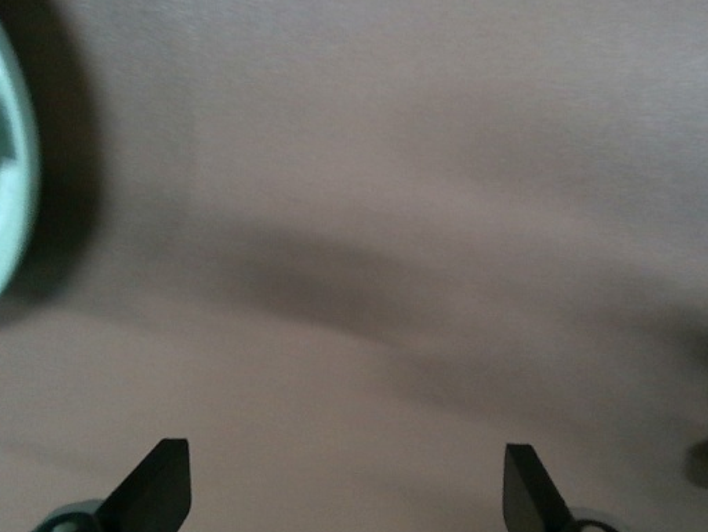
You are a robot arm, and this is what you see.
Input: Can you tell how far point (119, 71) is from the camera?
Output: approx. 20.1 cm
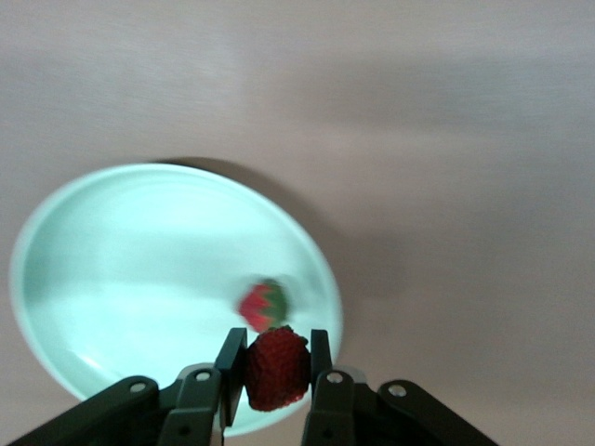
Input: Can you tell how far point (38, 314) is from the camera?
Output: approx. 22.9 cm
